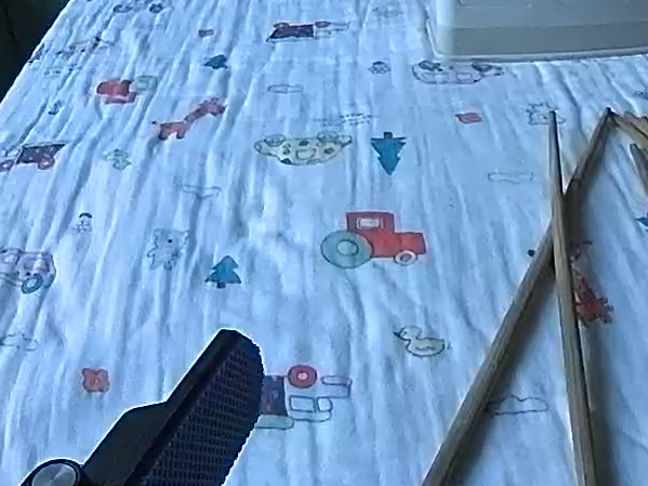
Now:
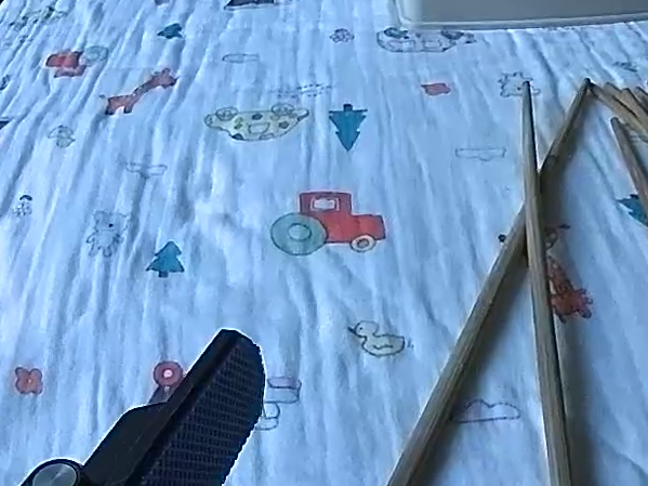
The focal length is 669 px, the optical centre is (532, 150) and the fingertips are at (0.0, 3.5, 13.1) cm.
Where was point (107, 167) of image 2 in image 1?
[164, 188]
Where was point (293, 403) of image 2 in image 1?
[345, 398]
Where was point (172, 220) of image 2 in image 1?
[228, 237]
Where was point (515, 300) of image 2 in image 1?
[543, 308]
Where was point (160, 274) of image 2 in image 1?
[218, 285]
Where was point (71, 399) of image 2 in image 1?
[137, 397]
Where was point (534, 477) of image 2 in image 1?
[561, 463]
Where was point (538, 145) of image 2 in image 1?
[563, 169]
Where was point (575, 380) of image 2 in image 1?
[597, 378]
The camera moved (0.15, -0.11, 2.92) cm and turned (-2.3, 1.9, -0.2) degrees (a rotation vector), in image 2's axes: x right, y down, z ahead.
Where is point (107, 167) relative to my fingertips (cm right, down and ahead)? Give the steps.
In image 1: (164, 188)
Lens distortion: too large to triangulate
Depth by eye ≈ 26.7 cm
Right of the camera ≈ -19.9 cm
Down from the camera ≈ 0.8 cm
From the fingertips = (right, down, depth) - fingertips = (-19.9, 0.8, 26.7) - (0.0, 3.5, 13.1) = (-19.9, -2.7, 13.6) cm
If I closed now, would that point be between the fingertips? no
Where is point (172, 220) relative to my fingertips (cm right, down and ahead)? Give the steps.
In image 1: (228, 237)
Lens distortion: too large to triangulate
Depth by eye ≈ 25.1 cm
Right of the camera ≈ -15.1 cm
Down from the camera ≈ 3.0 cm
From the fingertips = (right, down, depth) - fingertips = (-15.1, 3.0, 25.1) - (0.0, 3.5, 13.1) = (-15.1, -0.5, 12.0) cm
If I closed now, would that point be between the fingertips? no
